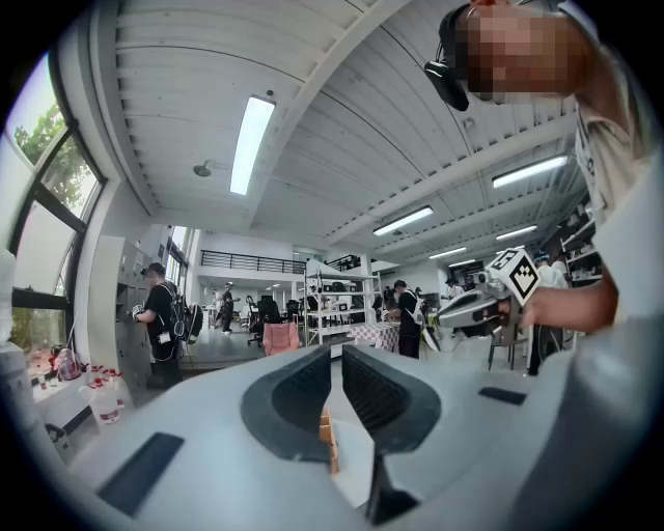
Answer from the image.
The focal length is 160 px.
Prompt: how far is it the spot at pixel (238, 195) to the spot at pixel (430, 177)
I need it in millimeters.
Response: Around 2911 mm, point to point.

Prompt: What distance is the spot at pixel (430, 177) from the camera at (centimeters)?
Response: I'd say 184.6 cm.

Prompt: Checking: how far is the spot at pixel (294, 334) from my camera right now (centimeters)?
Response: About 275.0 cm.

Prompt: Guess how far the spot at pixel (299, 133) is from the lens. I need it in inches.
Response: Approximately 51.0 in.

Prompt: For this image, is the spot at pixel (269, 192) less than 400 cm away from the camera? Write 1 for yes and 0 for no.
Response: 1

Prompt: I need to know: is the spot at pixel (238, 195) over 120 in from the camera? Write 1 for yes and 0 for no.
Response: 0

